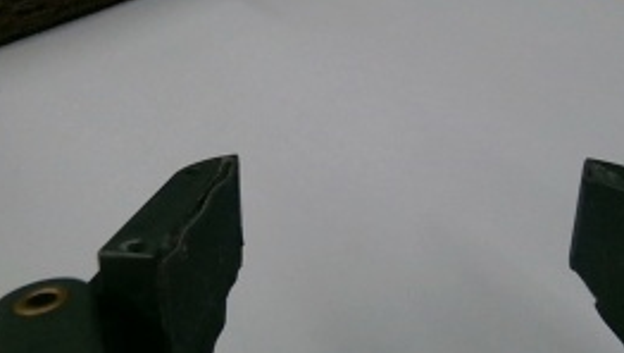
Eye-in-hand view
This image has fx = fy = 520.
Let me know the depth of pixel (72,168).
Answer: 11.4 in
What is the depth separation between pixel (587,261) and pixel (32,196), the farther of the two?
Answer: 7.0 in
whether pixel (94,227) is farther from the viewer than pixel (86,75)
True or false?
Answer: False
Find the depth of pixel (184,337).
Answer: 3.1 in
